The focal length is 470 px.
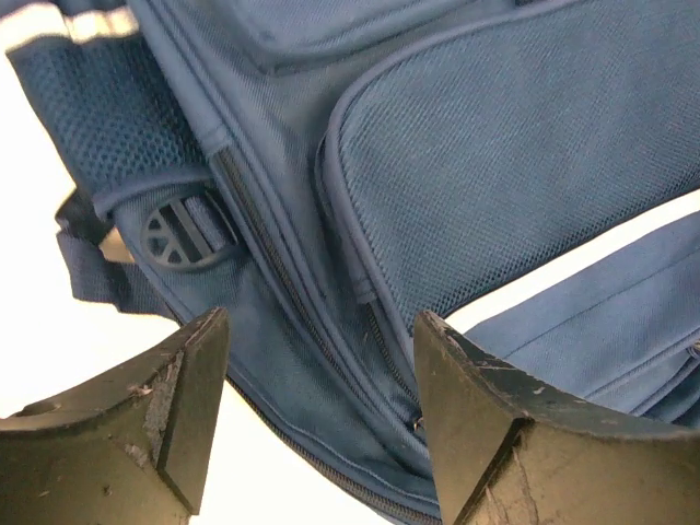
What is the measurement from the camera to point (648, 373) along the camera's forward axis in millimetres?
228

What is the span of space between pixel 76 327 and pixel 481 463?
0.620 ft

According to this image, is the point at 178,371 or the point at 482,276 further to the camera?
the point at 482,276

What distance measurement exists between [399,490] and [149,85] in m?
0.181

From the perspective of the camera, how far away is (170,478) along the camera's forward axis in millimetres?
90

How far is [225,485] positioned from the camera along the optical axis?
0.219 meters

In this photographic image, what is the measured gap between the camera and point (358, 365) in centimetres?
17.6

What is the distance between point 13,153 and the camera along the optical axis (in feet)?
0.673

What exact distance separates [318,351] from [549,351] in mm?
94

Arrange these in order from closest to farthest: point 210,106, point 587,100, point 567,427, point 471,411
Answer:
point 567,427 < point 471,411 < point 210,106 < point 587,100

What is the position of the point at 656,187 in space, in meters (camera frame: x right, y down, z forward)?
(0.134, -0.033, 0.216)

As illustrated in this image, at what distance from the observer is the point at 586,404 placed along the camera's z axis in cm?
8.1

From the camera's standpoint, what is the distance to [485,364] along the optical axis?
10.1 centimetres

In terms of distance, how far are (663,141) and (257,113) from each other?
0.180 m

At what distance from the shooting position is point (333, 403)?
0.625ft

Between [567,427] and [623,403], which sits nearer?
[567,427]

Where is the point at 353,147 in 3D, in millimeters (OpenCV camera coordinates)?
(1, -41, 169)

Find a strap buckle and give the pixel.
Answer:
(179, 232)
